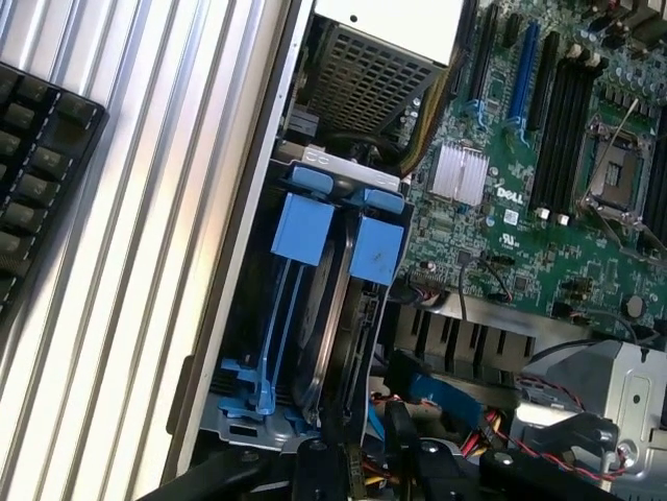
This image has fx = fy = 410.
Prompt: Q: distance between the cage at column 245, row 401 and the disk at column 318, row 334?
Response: ~1.9 inches

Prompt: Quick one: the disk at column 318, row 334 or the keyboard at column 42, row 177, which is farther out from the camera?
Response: The keyboard, I'd say.

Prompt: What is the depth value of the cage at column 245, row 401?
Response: Its depth is about 7.6 inches.

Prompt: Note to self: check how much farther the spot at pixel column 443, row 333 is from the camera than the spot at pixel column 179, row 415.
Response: 4.1 inches farther.

